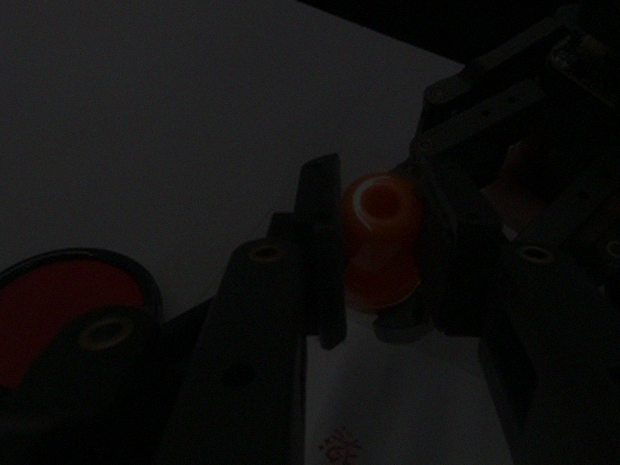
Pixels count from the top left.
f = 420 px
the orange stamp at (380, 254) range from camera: 3.9 inches
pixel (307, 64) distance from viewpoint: 14.4 inches
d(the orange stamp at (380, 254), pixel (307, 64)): 12.1 inches
